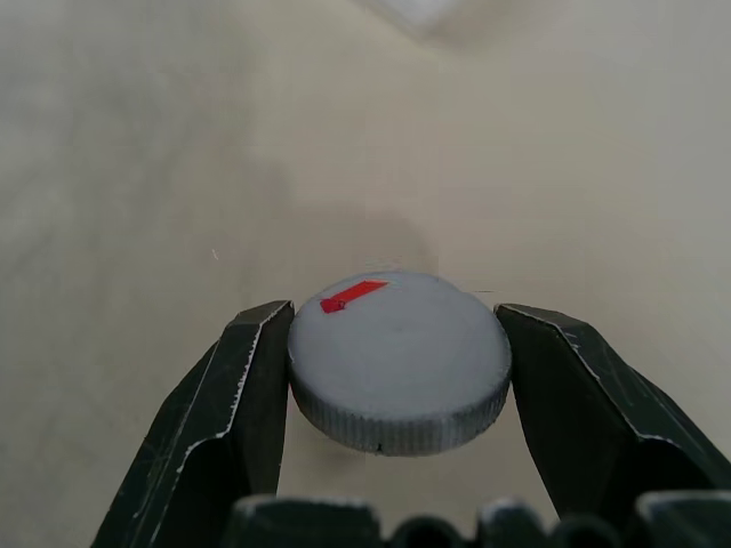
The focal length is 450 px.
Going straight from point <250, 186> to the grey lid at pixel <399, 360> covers 7.5 cm.
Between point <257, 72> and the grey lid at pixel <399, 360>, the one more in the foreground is the grey lid at pixel <399, 360>.
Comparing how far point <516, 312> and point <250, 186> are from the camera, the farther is point <250, 186>.
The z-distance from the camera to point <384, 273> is 10.6 cm.
